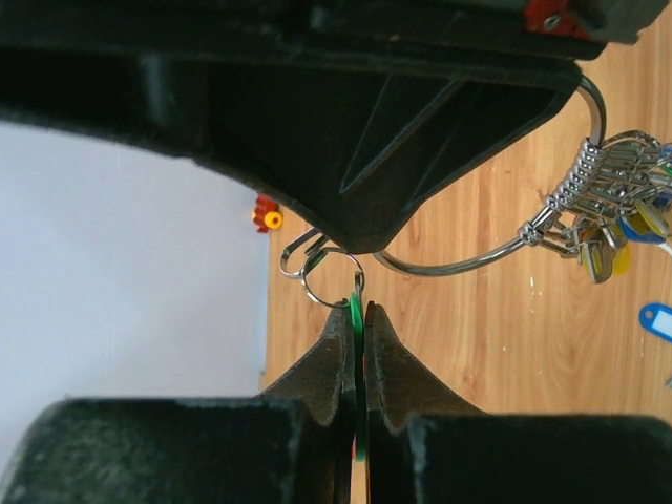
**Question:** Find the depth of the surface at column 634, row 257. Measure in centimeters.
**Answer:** I'd estimate 33.0cm.

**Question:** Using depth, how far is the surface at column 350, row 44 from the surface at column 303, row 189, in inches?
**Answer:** About 1.8in apart.

